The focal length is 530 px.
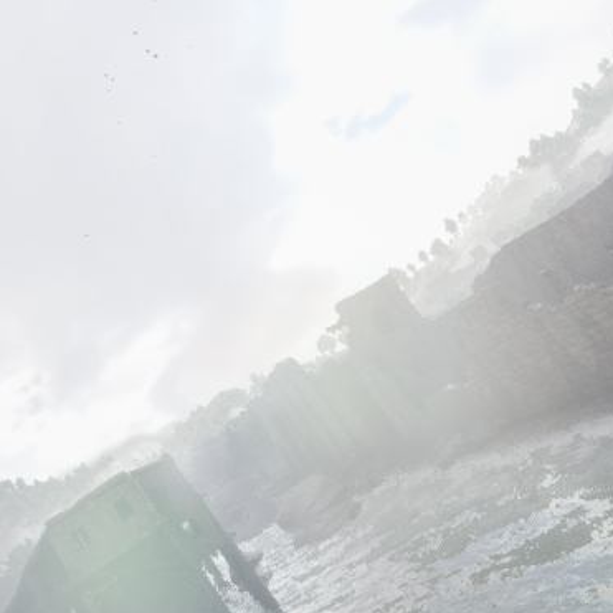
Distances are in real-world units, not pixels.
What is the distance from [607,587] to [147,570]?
18.8 m

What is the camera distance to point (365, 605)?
2086 cm

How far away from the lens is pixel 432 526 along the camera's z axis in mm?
26293

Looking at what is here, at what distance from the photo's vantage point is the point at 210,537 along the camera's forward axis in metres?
25.5

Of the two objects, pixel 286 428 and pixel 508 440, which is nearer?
pixel 508 440

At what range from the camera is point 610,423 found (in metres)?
23.8

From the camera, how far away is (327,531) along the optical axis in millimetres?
38770

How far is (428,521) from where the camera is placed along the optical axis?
27.3 m

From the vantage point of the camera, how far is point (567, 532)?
58.0 ft

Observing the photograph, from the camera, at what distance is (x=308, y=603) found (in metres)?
25.1

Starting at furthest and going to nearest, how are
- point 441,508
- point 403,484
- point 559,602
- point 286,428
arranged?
point 286,428
point 403,484
point 441,508
point 559,602

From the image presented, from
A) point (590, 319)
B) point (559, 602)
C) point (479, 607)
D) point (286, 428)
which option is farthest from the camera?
point (286, 428)

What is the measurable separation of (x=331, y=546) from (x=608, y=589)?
2314 centimetres

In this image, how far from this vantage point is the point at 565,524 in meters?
18.3

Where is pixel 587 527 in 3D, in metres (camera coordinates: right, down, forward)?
(8.67, 7.11, 17.22)

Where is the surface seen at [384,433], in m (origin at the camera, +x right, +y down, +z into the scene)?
(6.46, 11.33, 45.98)

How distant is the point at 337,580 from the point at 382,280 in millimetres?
30865

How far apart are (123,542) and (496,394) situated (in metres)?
22.5

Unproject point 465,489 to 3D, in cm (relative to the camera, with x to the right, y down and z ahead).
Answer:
(824, 995, 2842)

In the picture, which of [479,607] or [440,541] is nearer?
[479,607]

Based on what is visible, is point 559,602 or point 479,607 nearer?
point 559,602

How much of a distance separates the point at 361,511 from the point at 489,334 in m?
16.5

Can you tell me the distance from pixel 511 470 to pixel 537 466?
6.09 ft
